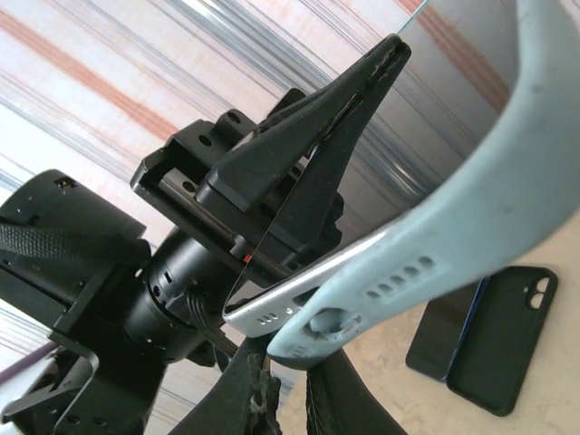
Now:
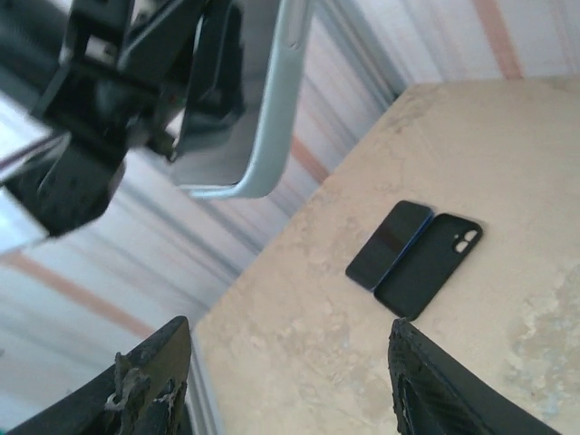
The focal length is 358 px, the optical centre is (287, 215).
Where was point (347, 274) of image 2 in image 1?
[408, 364]
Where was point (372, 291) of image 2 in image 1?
[443, 381]
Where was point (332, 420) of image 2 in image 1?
out of view
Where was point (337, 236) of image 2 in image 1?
[387, 322]
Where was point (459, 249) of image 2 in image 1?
[536, 304]
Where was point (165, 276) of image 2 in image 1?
hidden
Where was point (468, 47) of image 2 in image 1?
[466, 96]
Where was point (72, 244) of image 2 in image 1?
hidden
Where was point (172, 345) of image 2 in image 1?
on the gripper
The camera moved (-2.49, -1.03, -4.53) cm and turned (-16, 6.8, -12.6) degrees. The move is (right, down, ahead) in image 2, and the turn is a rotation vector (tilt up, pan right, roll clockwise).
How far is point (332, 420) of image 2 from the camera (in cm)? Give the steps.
In image 1: out of view, so can't triangulate
Depth ≈ 40.9 cm
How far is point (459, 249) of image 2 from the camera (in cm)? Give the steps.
In image 1: (536, 304)
Lens distortion: small
With the camera's turn undone = (536, 304) rotated by (16, -6.8, 12.6) degrees = (457, 242)
Parallax in y = 242 - 249 = -7 px, too small to triangulate
Depth ≈ 43.7 cm
